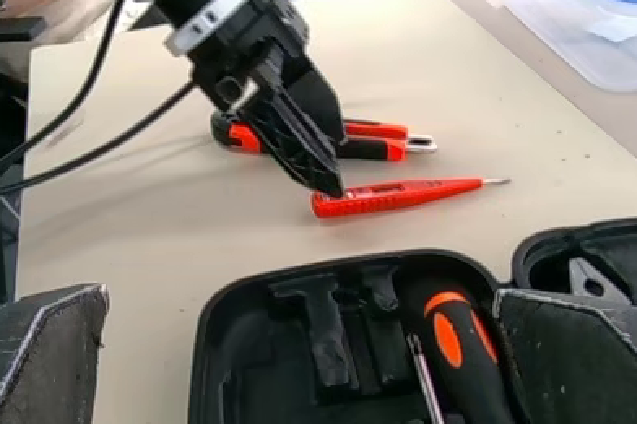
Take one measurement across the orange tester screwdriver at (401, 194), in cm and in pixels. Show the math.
Physical span ≈ 12.4 cm
Edges: (312, 207), (507, 179)
Span in pixels = √((507 - 312)² + (207 - 179)²) = 197 px
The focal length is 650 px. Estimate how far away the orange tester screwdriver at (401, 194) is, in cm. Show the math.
Depth = focal length × physical span / span in pixels = 650 × 12.4 / 197 = 40.9 cm
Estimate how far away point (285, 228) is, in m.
0.386
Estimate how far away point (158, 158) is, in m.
0.454
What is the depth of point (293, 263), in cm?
36.4
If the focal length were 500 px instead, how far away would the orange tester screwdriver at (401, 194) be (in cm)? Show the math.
Depth = focal length × physical span / span in pixels = 500 × 12.4 / 197 = 31.5 cm
